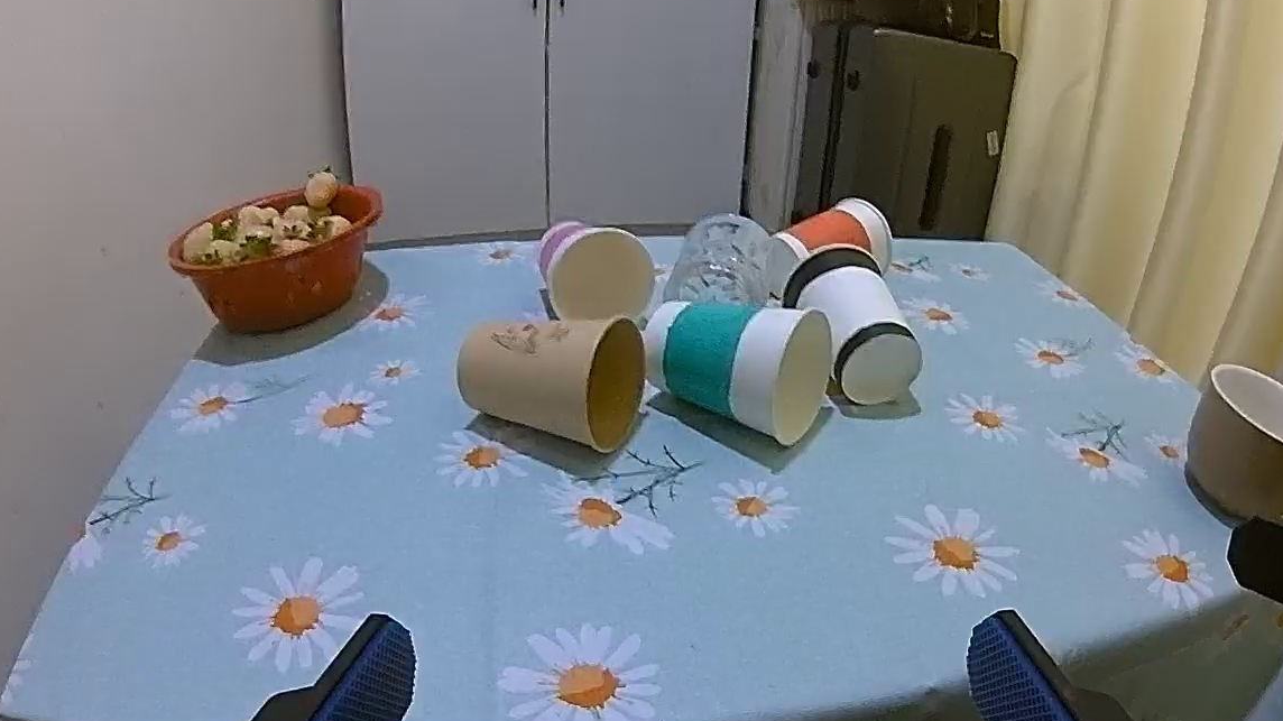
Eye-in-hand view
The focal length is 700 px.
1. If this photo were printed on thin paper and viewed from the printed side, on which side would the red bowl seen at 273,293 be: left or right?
left
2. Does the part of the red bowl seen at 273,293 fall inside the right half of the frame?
no
